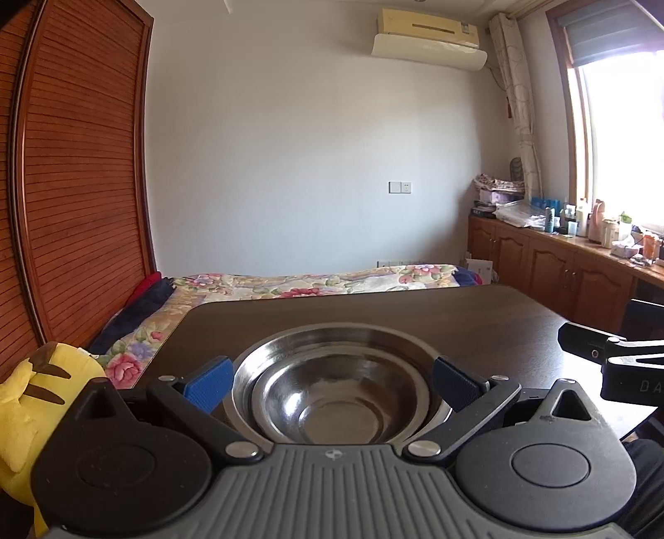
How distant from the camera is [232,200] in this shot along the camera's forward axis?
81.70 inches

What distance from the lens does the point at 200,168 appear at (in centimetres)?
196.8

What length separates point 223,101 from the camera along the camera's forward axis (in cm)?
182.9

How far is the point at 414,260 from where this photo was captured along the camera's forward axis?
234.2 centimetres

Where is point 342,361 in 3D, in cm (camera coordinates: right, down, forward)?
(0.6, 6.3, 27.0)

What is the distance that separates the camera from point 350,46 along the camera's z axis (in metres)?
1.77

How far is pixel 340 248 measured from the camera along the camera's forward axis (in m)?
2.27

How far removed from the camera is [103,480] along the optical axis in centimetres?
4.0

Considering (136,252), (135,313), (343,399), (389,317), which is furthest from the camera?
(136,252)

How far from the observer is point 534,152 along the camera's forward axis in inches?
67.43

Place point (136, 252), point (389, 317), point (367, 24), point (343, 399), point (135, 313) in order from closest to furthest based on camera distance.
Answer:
point (343, 399)
point (389, 317)
point (135, 313)
point (136, 252)
point (367, 24)

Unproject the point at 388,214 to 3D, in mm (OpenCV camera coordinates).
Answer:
(389, -554, 2215)

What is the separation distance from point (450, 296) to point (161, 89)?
2.46 meters

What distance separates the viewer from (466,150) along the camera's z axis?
209.1 centimetres

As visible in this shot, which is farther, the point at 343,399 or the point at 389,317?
the point at 389,317

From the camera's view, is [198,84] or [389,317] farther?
[198,84]

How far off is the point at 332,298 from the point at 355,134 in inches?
71.42

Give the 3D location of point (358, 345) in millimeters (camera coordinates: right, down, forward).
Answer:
(21, 50, 279)

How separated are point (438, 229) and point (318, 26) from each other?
73.19 inches

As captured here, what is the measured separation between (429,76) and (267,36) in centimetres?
126.3

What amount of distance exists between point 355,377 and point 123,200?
120.2cm

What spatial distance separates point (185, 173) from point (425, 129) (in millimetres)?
1798

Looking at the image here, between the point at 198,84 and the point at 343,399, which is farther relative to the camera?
the point at 198,84
